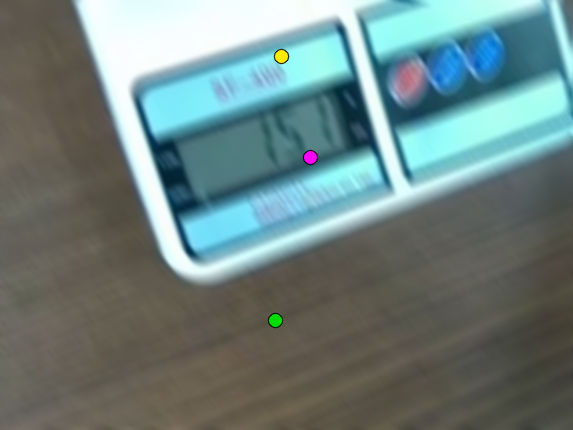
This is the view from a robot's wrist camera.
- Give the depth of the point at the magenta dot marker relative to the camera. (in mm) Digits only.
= 262
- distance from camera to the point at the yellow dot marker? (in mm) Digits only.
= 256
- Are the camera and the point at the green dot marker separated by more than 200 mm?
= yes
